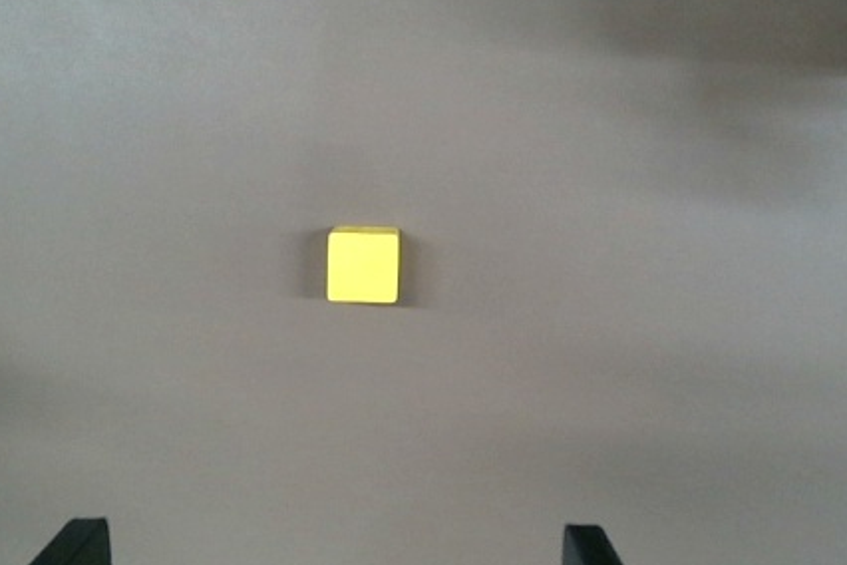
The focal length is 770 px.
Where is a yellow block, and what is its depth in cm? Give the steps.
Position in the image: (360, 255)
Edge pixels: (362, 227), (362, 301)
Span in pixels = 301 − 227 = 74 px
Physical span ≈ 5.2 cm
Depth = focal length × physical span ÷ span in pixels = 770 × 5.2 ÷ 74 = 54.1 cm
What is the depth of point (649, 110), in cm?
57.6
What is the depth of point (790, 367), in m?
0.60
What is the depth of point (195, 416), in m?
0.62
